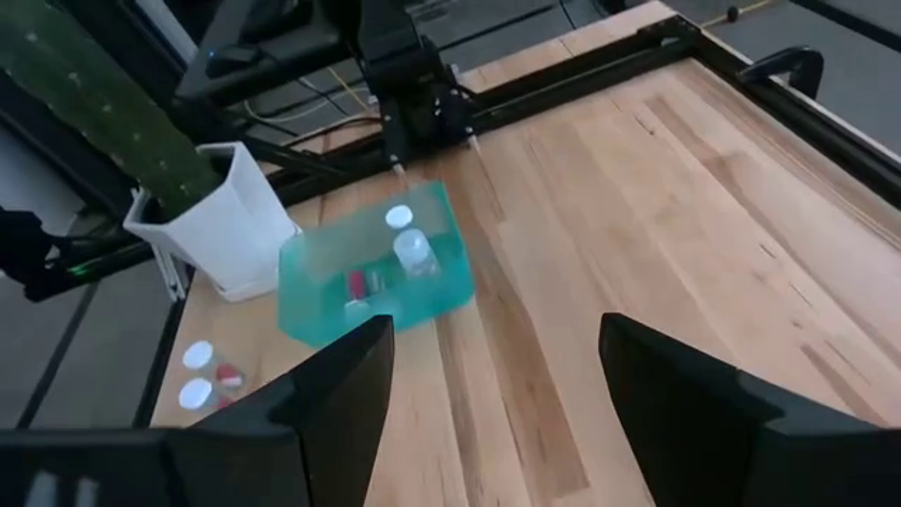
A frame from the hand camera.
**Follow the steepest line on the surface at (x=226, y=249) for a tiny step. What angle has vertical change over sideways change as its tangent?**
around 85°

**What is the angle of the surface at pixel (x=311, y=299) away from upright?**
around 4°

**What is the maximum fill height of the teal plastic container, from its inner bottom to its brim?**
around 0.06 metres

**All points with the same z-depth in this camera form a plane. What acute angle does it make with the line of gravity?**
around 46°

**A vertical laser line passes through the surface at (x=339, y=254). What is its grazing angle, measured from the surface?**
around 12°

